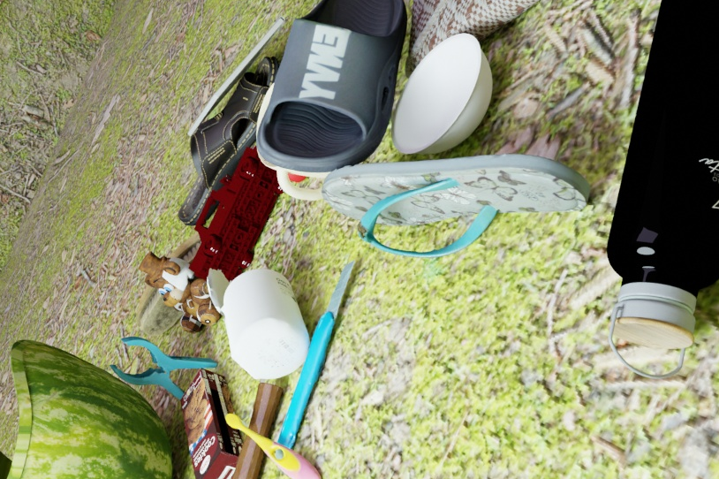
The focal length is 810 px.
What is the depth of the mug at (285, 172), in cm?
83.2
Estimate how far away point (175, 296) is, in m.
0.989
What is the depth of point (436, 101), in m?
0.679
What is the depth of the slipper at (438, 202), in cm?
63.0
